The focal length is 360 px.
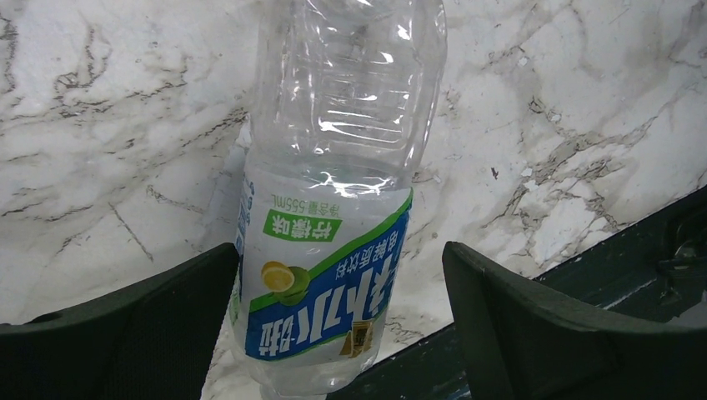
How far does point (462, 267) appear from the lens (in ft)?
0.415

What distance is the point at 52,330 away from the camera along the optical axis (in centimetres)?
6.1

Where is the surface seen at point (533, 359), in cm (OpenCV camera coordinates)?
(3.8, 3.4, 7.8)

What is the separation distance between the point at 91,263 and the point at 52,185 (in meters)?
0.037

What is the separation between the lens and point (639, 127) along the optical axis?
0.256 meters

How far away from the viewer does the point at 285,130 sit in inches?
6.66

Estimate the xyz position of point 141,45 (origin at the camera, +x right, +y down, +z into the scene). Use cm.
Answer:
(-8.5, -6.3, 14.1)

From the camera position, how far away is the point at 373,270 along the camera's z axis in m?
0.129

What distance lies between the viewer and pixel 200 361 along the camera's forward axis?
0.114 metres

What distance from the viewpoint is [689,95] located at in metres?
0.265

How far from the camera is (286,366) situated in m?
0.133

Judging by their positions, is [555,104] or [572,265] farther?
[572,265]

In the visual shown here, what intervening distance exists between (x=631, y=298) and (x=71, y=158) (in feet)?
1.321

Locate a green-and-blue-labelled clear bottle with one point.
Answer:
(333, 217)

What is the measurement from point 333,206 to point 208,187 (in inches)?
3.05

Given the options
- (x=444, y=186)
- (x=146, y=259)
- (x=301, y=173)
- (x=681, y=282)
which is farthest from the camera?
(x=681, y=282)

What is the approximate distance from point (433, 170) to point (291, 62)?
0.314 feet

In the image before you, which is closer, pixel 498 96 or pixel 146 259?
pixel 146 259
